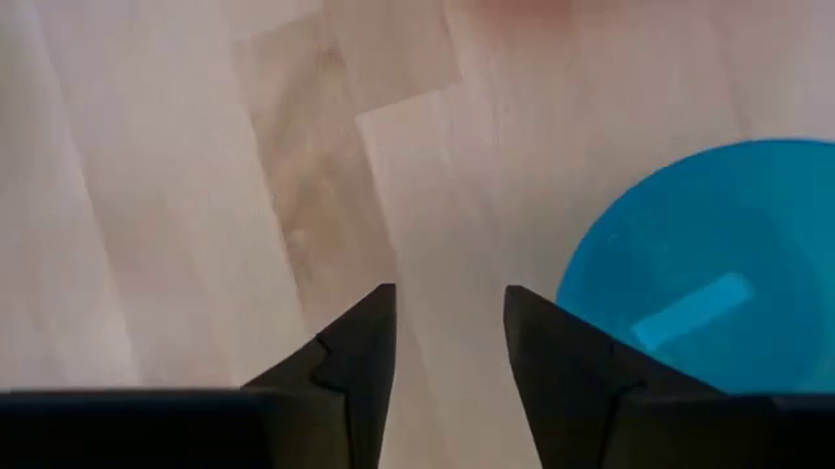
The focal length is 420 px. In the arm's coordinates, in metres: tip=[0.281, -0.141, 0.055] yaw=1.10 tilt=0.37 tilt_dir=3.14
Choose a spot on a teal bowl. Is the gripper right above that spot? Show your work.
Teal bowl: pixel (705, 280)
Spot straight below the gripper: (468, 278)
Offset right in the picture ≈ 0.081 m
Offset up in the picture ≈ 0.003 m
Picture right, in the arm's axes = (cos(yaw), sin(yaw)) = (cos(1.10), sin(1.10)) = (0.454, 0.891)
Picture up, in the arm's axes = (-sin(yaw), cos(yaw)) = (-0.891, 0.454)
Move = offset right · picture right + offset up · picture up = 0.081 · (0.454, 0.891) + 0.003 · (-0.891, 0.454) = (0.034, 0.074) m
New position = tip + move = (0.281, -0.141) + (0.034, 0.074) = (0.315, -0.067) m
Distance to move = √(0.034² + 0.074²) = 0.081 m
Lined up (within 0.02 m)? 0.081 ≥ 0.02, so no
